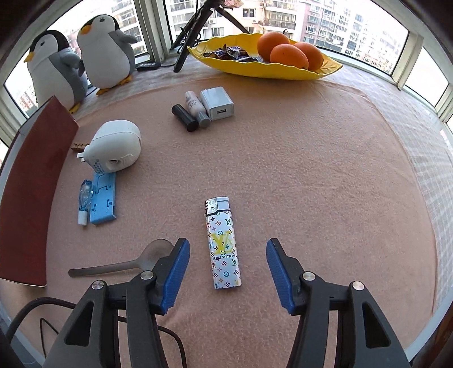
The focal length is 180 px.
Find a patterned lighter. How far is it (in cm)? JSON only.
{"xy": [223, 242], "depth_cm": 14.4}
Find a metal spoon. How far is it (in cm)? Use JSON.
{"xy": [122, 263], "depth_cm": 14.3}
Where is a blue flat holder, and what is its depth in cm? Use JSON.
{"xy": [103, 198], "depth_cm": 16.9}
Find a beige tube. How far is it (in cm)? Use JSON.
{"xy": [195, 107], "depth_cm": 20.1}
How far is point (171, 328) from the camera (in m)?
0.121
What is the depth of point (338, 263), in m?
0.138
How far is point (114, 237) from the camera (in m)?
0.157
